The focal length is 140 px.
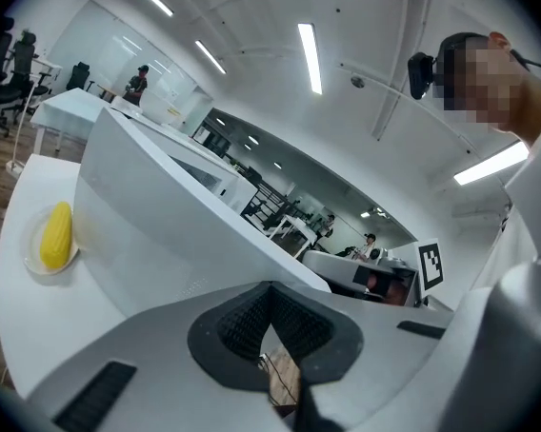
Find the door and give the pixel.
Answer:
(176, 228)

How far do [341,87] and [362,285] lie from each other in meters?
3.638

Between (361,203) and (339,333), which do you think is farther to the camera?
(361,203)

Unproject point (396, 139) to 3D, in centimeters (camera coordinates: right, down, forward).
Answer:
(266.3, -160.1, 223.0)

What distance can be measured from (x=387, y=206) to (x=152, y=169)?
361.2cm

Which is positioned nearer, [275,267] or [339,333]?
[339,333]

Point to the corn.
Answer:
[56, 237]

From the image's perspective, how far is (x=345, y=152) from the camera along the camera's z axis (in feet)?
9.440

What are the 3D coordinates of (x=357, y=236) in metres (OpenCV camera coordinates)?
(3.098, 0.741, 4.657)

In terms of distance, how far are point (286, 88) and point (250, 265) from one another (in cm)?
467.7

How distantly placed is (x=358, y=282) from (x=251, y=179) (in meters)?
2.152

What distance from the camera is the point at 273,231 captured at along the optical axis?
3217 millimetres

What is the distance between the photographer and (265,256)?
109 millimetres

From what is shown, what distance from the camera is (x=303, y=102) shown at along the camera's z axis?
10.037ft

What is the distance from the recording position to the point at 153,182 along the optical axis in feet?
0.348

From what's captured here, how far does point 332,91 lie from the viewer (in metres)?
2.409

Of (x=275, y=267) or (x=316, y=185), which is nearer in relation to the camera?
(x=275, y=267)

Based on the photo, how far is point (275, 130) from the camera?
3482mm

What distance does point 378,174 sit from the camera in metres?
2.635
